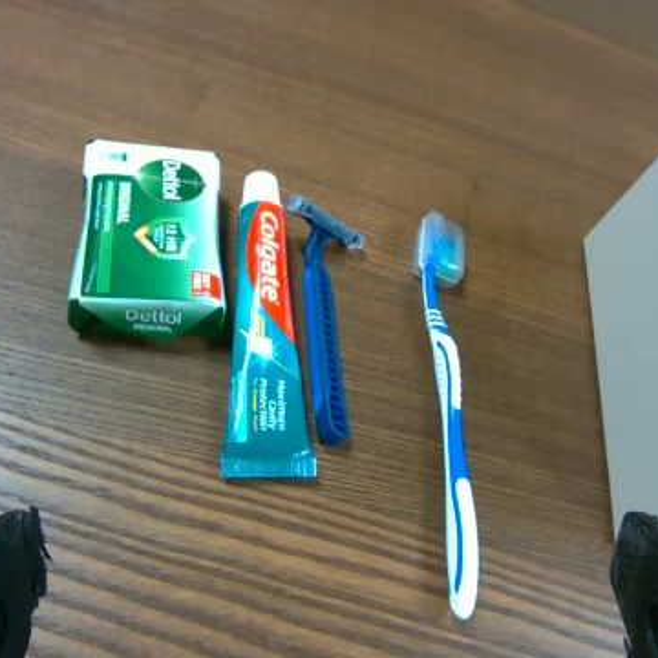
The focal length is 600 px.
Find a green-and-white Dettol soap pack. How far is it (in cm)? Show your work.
Position in the image: (145, 276)
Opposite edges: (82, 235), (219, 249)
Span in pixels = √((219 - 82)² + (249 - 235)²) = 138 px
Real span ≈ 5.1 cm
Distance = focal length · real span / span in pixels = 600 · 5.1 / 138 = 22.2 cm
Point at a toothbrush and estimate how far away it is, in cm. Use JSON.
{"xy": [437, 238], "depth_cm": 29.7}
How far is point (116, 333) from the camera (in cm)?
22.9
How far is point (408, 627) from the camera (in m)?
0.199
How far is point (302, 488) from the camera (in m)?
0.216
